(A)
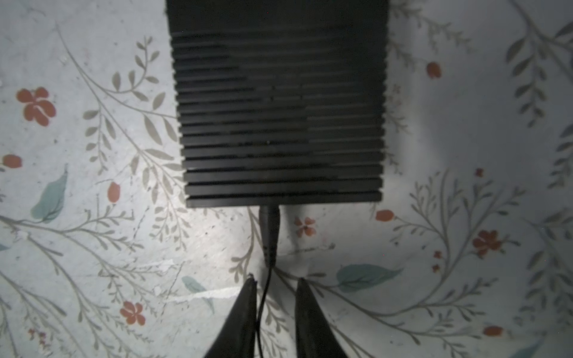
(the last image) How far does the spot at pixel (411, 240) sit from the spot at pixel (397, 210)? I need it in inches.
0.7 inches
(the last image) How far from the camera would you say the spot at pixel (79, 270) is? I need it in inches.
4.1 inches
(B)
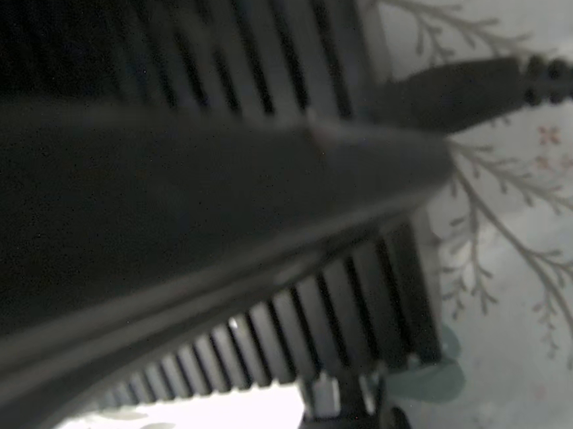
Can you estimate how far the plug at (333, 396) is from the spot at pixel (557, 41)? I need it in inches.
2.7 inches
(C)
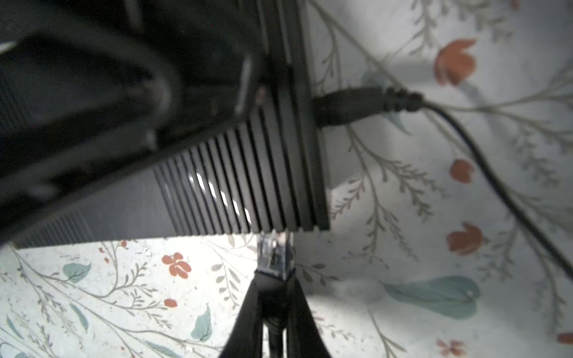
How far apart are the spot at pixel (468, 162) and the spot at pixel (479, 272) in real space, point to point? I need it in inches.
1.6 inches
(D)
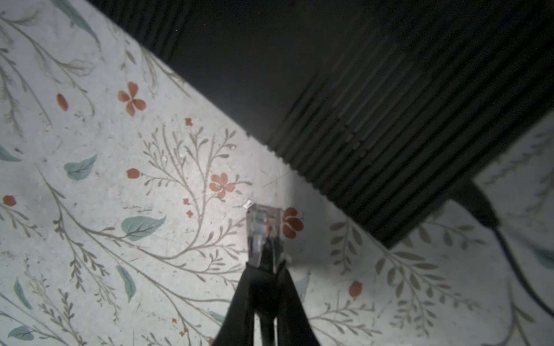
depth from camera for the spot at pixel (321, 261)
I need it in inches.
3.8 inches
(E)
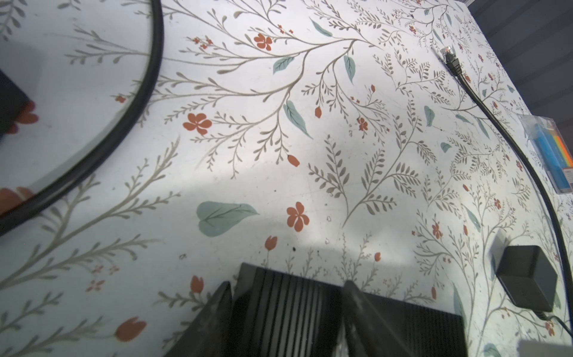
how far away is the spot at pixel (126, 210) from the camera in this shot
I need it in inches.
3.7 inches
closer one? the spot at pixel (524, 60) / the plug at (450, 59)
The plug at (450, 59)
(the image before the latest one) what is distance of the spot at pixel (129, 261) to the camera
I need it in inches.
4.8 inches
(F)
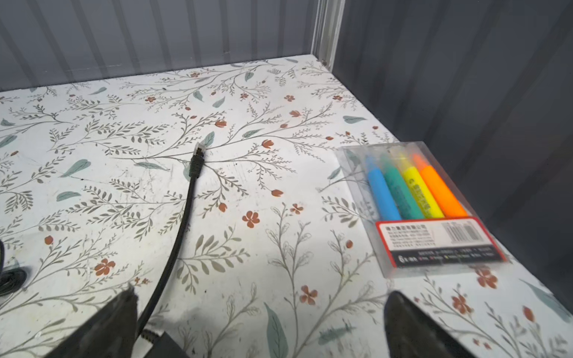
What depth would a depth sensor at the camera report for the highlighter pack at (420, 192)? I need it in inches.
10.1 inches
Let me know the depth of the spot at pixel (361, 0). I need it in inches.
16.2 inches
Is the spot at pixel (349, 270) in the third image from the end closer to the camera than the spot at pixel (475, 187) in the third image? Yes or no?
No
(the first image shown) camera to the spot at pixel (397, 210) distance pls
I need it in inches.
3.7 inches
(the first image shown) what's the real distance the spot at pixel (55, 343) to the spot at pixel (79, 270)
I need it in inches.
1.9 inches
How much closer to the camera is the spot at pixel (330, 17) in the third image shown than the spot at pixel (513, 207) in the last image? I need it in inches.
8.4 inches
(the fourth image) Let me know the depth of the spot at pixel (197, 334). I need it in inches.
5.0 inches
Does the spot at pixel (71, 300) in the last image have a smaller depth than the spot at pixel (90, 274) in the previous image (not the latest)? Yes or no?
No
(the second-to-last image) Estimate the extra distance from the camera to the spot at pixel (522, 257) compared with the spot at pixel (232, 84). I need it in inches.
2.6 inches
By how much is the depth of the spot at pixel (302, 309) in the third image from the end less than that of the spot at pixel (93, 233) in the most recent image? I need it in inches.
5.8 inches
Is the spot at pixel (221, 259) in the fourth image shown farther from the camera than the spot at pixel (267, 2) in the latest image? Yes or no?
No
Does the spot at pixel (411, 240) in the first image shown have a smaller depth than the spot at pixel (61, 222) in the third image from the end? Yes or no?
Yes
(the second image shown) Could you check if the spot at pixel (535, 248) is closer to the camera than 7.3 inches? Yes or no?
Yes
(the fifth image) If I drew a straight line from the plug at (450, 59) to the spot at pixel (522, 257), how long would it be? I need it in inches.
9.9 inches
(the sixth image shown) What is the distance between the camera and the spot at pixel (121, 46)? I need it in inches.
15.7 inches
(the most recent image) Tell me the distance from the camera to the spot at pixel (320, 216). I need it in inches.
9.8 inches
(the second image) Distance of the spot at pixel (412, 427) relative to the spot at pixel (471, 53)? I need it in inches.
2.9 inches
